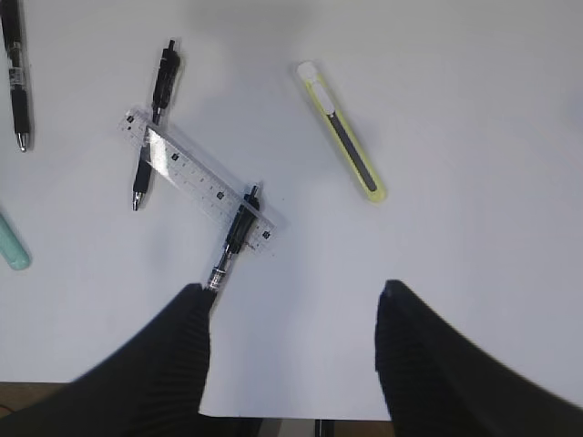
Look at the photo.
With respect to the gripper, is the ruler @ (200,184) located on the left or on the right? I'd say left.
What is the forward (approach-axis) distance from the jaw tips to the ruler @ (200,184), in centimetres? 24.3 centimetres or so.
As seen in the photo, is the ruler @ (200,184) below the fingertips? No.
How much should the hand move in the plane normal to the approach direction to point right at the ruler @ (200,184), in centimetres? Go 6.8 centimetres to the left and 6.6 centimetres down.
